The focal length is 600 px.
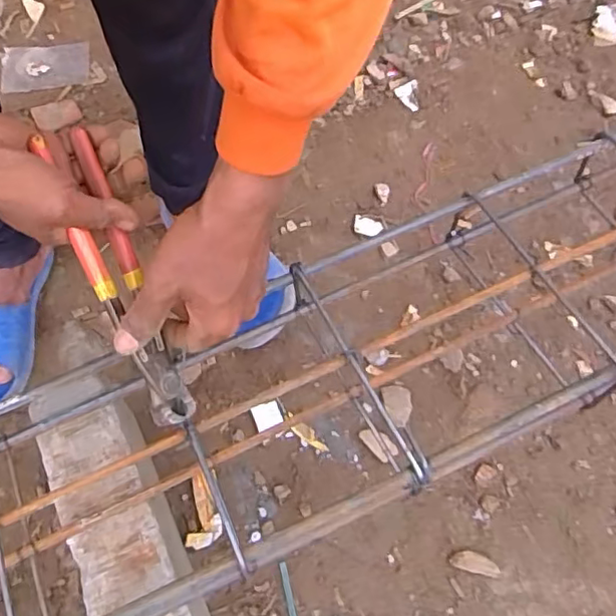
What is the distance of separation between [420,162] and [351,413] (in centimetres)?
40.2

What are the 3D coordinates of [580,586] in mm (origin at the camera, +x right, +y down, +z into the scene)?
(272, 282, 687)

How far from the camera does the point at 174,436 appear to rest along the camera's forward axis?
1.465 ft

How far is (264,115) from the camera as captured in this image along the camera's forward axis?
313 mm

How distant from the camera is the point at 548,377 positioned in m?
0.775

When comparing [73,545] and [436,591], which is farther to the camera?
[436,591]

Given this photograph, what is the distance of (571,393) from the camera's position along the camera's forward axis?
48.6 cm

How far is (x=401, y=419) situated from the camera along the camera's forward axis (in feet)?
2.442

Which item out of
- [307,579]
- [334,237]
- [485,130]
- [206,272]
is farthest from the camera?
[485,130]

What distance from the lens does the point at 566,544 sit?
27.86 inches

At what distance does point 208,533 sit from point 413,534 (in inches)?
8.90

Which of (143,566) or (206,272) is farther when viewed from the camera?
(143,566)

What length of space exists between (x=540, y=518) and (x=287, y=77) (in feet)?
1.956

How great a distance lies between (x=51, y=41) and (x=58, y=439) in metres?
0.784

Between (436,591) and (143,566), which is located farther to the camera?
(436,591)

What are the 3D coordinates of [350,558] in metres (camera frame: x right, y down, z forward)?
(0.040, 0.269, 0.686)

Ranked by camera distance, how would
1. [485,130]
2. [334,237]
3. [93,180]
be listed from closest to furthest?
[93,180] < [334,237] < [485,130]

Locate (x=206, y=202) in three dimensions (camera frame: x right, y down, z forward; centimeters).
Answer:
(-6.3, -6.5, 35.3)

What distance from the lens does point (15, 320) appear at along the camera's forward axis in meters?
0.703

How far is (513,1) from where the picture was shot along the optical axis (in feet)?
3.482

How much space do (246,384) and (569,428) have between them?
383 mm

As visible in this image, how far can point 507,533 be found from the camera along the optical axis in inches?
27.98

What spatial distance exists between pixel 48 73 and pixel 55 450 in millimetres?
719
